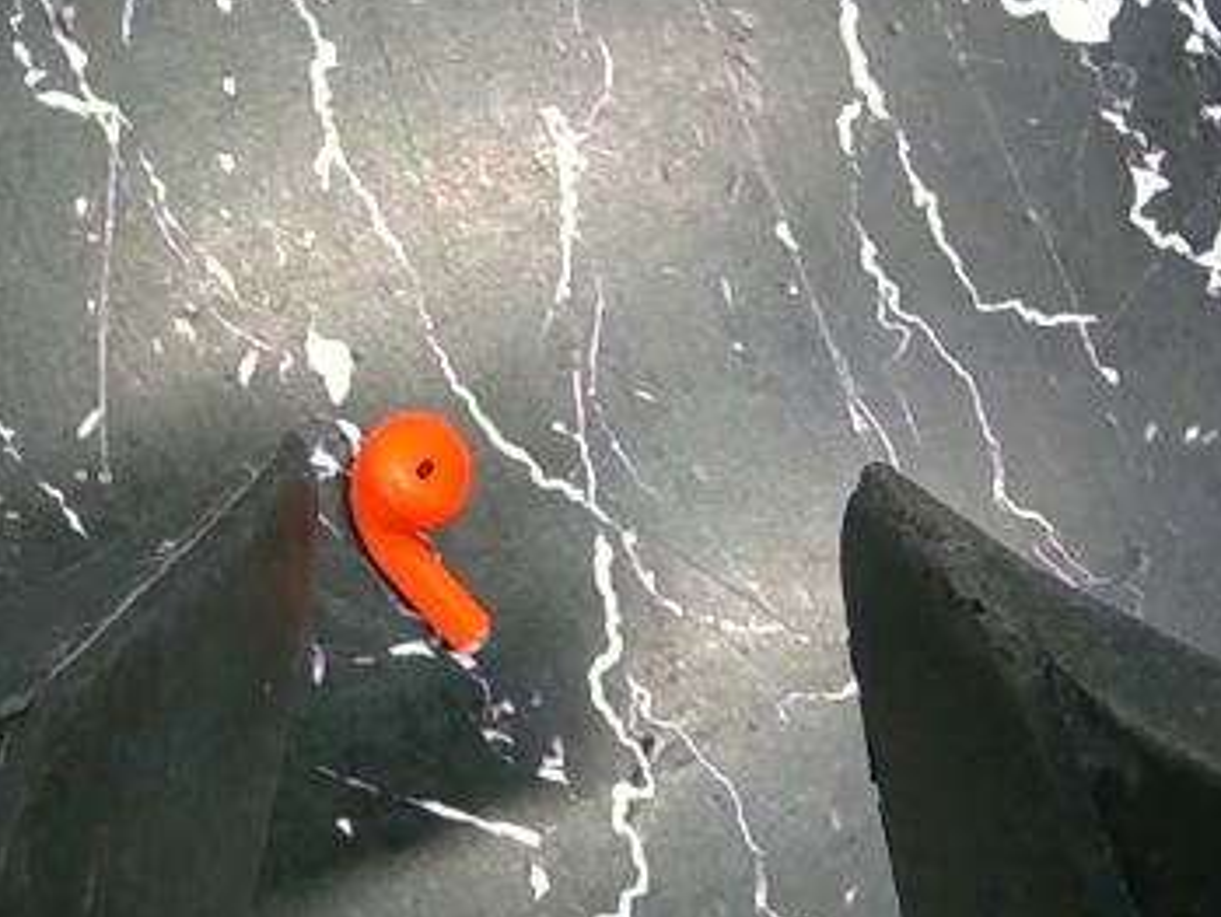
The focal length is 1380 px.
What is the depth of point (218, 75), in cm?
18.6
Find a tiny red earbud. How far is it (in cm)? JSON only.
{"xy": [407, 491], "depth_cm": 17.8}
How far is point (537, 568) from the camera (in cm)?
19.3
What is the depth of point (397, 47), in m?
0.192
